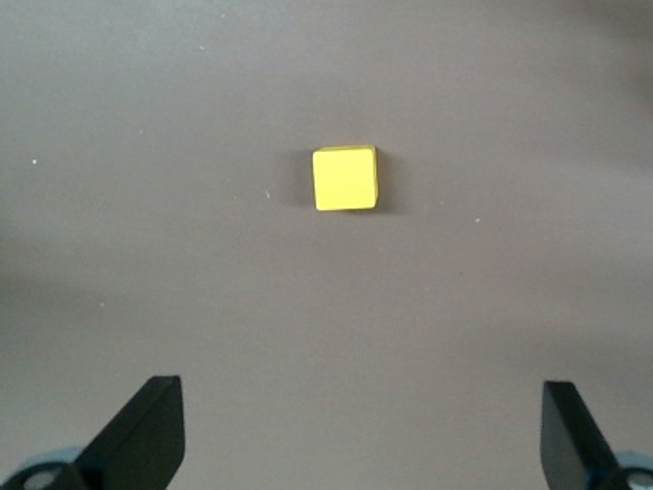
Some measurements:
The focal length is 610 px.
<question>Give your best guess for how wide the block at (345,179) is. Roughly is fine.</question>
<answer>My estimate is 5 cm.</answer>
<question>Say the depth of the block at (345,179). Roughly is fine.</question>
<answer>The block at (345,179) sits about 50 cm away.</answer>
